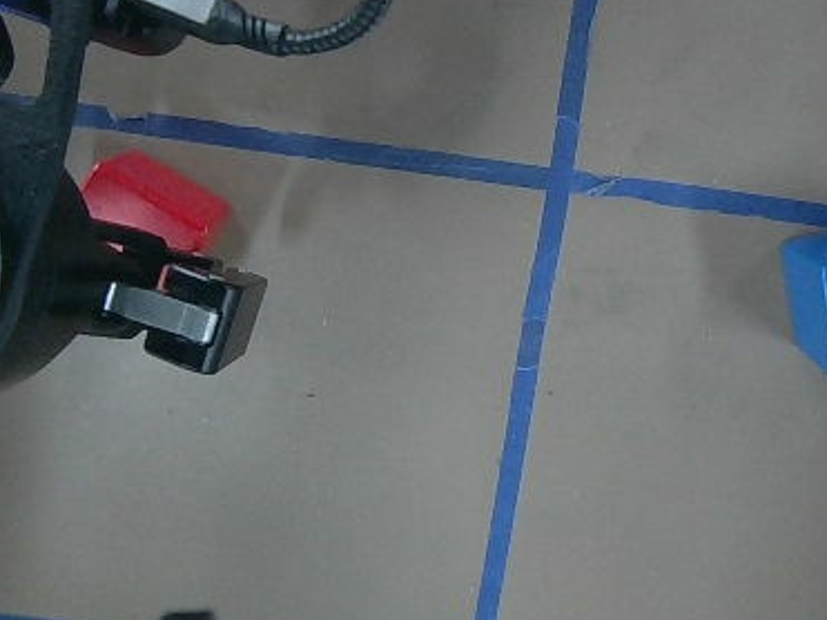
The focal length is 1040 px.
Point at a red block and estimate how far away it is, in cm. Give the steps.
Pixel: (130, 188)
Edges: (91, 171), (217, 234)
Size in pixels = sqrt((217 - 91)^2 + (234 - 171)^2) = 141 px
Physical size ≈ 5.2 cm
Depth = focal length * physical size / size in pixels = 1040 * 5.2 / 141 = 38.4 cm
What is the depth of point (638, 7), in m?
0.42
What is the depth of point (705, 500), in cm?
47.0
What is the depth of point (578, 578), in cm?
47.8
